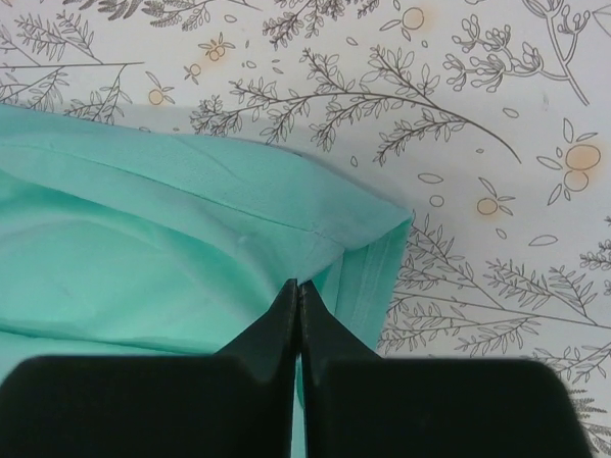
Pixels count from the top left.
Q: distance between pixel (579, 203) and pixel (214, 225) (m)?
0.167 m
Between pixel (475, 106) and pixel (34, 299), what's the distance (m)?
0.290 m
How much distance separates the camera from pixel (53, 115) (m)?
0.231 m
